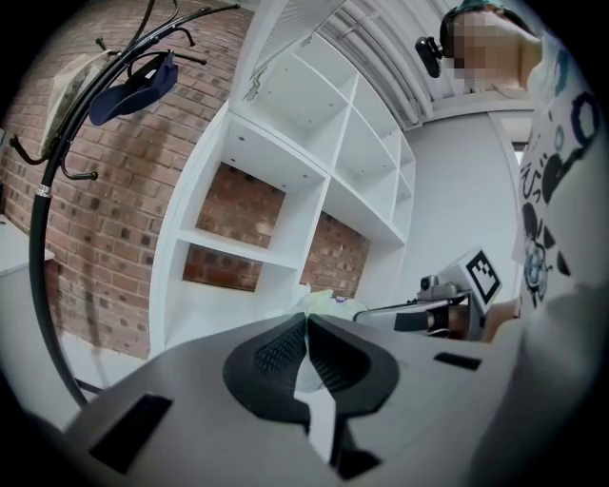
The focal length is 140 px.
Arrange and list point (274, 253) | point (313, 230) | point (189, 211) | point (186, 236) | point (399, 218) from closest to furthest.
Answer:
1. point (186, 236)
2. point (189, 211)
3. point (313, 230)
4. point (274, 253)
5. point (399, 218)

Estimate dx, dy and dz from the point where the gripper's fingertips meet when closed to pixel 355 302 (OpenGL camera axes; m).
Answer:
(0.054, -0.020, -0.053)

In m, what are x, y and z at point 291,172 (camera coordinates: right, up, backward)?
(-0.037, 0.197, -0.378)

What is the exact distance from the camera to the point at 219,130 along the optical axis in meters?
0.20

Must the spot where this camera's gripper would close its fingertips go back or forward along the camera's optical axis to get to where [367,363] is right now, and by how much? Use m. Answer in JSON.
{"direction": "back", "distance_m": 0.065}

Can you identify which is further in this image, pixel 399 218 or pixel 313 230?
pixel 399 218

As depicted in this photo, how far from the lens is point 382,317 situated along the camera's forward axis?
0.440 feet

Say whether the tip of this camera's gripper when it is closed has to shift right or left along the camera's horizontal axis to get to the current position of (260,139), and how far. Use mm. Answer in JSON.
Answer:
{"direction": "left", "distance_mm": 104}

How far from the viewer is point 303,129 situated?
557 mm

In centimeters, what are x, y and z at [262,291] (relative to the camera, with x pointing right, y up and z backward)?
(-14.5, -16.6, -46.5)

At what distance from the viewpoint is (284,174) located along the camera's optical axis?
0.40 metres

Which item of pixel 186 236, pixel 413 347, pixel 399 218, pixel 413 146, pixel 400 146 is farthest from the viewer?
pixel 413 146

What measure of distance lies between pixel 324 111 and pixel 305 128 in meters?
0.13

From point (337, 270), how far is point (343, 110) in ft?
2.71

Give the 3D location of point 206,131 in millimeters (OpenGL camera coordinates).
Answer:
(-177, 199, -189)

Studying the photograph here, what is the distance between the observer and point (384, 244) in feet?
2.89

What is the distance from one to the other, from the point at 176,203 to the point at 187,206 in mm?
22

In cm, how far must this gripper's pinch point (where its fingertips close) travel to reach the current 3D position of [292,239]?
30.2

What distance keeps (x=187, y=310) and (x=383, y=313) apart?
0.50m

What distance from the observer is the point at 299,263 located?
342 mm

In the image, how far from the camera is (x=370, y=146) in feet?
1.83

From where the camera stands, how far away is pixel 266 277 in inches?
18.25

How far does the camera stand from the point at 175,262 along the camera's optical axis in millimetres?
234

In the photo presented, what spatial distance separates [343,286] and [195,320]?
0.87m

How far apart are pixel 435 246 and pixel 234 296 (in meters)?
1.31

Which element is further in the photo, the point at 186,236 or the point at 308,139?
the point at 308,139

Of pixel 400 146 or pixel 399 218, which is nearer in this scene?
pixel 400 146
